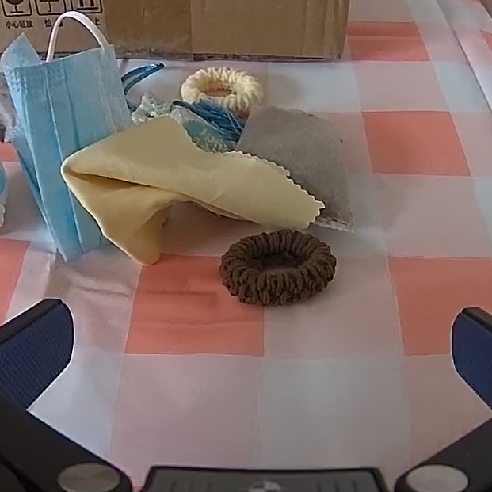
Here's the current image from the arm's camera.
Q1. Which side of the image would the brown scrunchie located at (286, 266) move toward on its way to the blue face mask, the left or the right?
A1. left

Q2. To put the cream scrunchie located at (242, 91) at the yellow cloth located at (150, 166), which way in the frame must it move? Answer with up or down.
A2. down

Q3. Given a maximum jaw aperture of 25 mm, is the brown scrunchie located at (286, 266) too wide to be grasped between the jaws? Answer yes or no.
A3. Yes.

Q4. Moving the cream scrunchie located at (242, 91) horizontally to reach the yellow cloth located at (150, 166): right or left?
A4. left

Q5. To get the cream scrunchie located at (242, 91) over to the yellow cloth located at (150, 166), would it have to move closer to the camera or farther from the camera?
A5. closer

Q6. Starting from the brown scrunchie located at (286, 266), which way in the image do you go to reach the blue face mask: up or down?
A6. up

